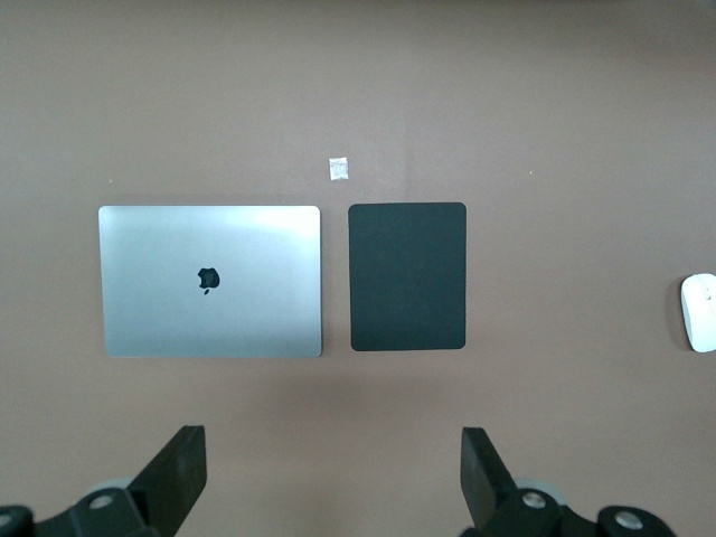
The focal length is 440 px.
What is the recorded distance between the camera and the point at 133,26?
57.3cm

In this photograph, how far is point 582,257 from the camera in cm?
60.8

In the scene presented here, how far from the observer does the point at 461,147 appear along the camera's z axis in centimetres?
59.1

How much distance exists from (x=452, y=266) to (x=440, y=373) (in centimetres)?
15.4

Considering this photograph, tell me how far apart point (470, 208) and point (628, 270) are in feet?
0.797

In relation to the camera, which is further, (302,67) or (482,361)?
(482,361)

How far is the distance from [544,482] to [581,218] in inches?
15.40

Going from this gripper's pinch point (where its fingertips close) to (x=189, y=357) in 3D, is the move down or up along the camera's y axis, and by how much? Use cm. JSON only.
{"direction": "down", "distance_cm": 5.6}

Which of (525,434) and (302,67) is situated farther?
(525,434)

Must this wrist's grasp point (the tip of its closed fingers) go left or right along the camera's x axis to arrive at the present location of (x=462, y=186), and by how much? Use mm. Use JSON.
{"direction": "right", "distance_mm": 149}

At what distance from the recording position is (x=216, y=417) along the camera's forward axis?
2.051 ft

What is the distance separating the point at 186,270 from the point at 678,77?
72.1 cm

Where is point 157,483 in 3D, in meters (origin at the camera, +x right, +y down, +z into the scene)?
(-0.055, 0.057, 0.116)

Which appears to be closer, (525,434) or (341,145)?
(341,145)

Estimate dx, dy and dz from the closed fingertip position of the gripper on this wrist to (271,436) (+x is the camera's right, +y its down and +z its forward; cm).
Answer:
(-12.1, 17.6, 46.5)

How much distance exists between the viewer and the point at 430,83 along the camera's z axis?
583mm

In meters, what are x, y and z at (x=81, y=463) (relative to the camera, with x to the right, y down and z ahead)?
(-0.412, 0.279, 0.631)

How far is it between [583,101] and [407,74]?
243 mm

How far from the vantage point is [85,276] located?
0.604m

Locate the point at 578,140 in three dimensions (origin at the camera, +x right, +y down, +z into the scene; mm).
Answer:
(299, -183, 592)

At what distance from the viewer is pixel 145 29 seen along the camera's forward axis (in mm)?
573

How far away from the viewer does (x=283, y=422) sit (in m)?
0.627

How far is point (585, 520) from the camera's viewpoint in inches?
4.07

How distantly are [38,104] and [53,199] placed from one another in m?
0.128

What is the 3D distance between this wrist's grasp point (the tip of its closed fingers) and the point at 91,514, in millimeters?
83
